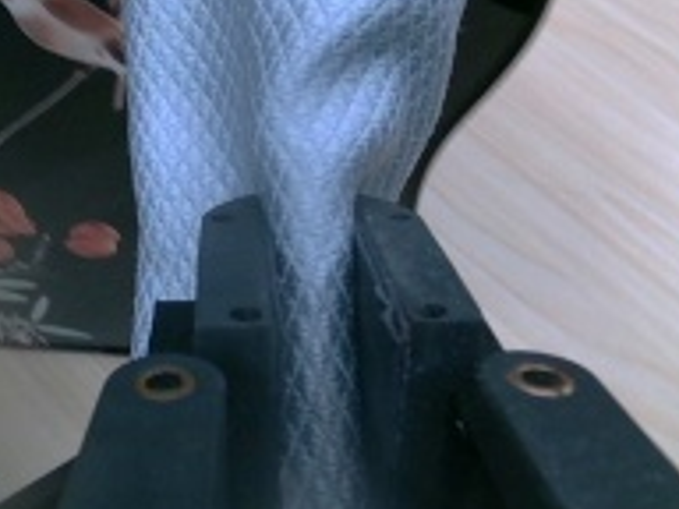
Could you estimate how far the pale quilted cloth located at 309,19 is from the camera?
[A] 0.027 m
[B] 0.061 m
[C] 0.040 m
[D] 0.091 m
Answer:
D
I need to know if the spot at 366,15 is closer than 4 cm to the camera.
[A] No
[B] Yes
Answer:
A
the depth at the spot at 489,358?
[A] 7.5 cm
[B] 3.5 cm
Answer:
A
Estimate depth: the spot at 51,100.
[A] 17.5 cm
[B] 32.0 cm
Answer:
A
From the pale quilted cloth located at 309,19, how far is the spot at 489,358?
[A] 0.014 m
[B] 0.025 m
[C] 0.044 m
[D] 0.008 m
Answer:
C
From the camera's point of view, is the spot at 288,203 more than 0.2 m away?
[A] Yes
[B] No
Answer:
B
